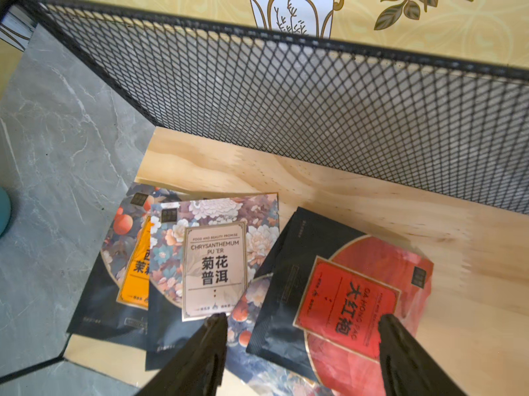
gripper pushed 1cm where it points... still short of the red tea bag seen at (x=351, y=302)?
[A] No
[B] Yes
Answer:
[B] Yes
gripper to the red tea bag seen at (x=351, y=302): go left or go right?
[A] left
[B] right
Answer:
[B] right
